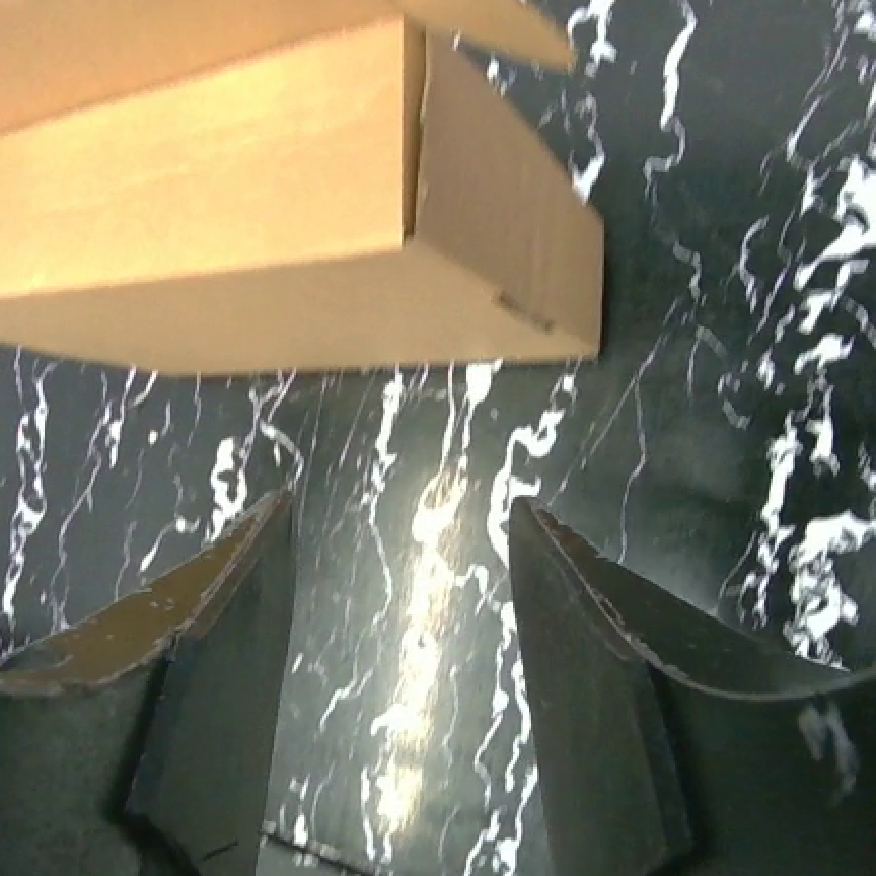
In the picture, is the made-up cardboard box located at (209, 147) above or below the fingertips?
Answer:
above
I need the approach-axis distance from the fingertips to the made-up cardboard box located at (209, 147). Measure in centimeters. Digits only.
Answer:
12.6
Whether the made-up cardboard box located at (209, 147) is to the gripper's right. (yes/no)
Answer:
no
